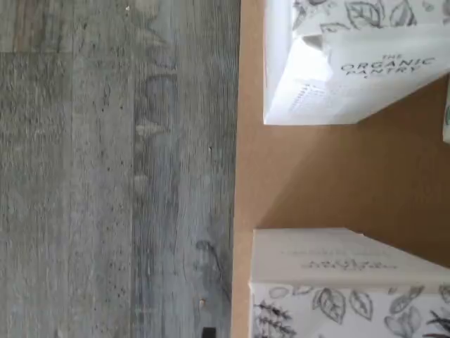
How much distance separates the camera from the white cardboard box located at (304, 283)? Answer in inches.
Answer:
Estimated at 4.8 inches.
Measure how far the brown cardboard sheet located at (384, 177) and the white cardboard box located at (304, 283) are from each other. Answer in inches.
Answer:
My estimate is 7.9 inches.
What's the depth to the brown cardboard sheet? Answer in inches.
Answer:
Its depth is about 11.8 inches.
